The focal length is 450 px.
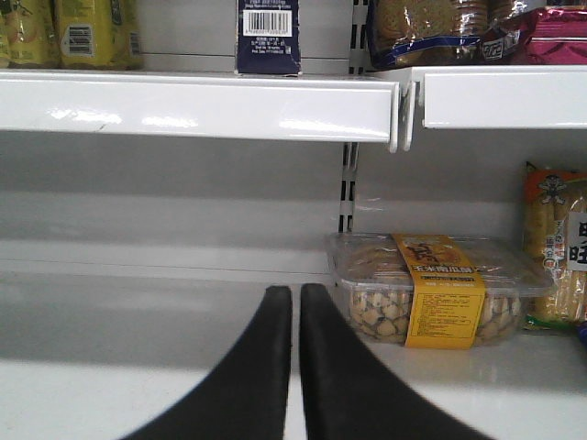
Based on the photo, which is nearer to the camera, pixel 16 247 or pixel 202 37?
pixel 202 37

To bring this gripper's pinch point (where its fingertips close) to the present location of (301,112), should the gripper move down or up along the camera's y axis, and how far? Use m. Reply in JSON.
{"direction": "up", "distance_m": 0.081}

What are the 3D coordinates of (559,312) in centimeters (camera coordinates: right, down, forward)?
(31.0, 12.5, 53.8)

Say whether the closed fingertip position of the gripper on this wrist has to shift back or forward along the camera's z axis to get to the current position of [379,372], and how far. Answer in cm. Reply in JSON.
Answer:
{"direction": "back", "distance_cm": 4.3}

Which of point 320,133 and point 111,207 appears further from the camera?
point 111,207

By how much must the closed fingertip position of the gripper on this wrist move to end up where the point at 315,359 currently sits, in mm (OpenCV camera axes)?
(4, -2, -38)

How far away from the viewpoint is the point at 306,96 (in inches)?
9.65

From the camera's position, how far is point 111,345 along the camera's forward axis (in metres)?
0.513

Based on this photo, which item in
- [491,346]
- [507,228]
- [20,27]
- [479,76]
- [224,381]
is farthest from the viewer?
[507,228]

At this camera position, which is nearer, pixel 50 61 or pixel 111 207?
pixel 50 61

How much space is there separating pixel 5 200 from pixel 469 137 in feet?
2.078

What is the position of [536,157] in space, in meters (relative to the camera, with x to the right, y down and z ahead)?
(0.307, -0.062, 0.585)

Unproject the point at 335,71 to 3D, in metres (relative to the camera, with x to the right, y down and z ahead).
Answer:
(0.051, -0.168, 0.569)

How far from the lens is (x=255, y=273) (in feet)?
2.134

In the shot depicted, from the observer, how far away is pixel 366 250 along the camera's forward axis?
1.843ft

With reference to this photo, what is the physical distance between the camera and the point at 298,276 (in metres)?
0.649

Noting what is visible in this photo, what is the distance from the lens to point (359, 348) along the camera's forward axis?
8.5cm

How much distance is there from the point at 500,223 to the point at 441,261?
5.96 inches

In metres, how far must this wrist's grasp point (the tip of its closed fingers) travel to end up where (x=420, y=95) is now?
0.159

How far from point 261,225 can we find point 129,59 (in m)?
0.265

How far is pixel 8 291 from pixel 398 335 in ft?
1.698

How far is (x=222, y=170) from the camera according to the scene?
61.2cm

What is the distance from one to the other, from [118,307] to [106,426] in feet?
0.676

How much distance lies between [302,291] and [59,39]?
451mm

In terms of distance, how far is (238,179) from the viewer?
0.615 metres

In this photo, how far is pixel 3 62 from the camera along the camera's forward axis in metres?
0.376

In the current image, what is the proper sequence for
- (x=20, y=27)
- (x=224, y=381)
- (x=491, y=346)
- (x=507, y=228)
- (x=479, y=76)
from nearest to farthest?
(x=224, y=381) → (x=479, y=76) → (x=20, y=27) → (x=491, y=346) → (x=507, y=228)
